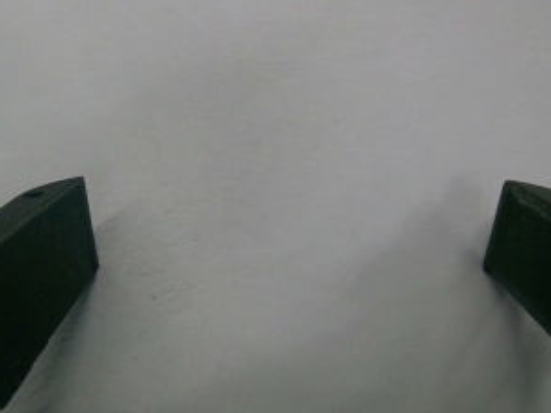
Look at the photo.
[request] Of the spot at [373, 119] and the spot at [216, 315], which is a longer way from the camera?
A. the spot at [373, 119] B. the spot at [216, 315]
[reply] A. the spot at [373, 119]
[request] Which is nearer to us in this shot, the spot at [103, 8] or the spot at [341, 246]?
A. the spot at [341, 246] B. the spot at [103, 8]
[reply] A. the spot at [341, 246]
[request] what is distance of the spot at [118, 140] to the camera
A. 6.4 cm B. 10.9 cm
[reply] B. 10.9 cm
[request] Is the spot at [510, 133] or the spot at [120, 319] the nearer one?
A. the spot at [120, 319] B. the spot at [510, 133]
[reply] A. the spot at [120, 319]
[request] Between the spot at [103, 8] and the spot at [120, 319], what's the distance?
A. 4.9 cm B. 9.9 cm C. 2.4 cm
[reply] B. 9.9 cm
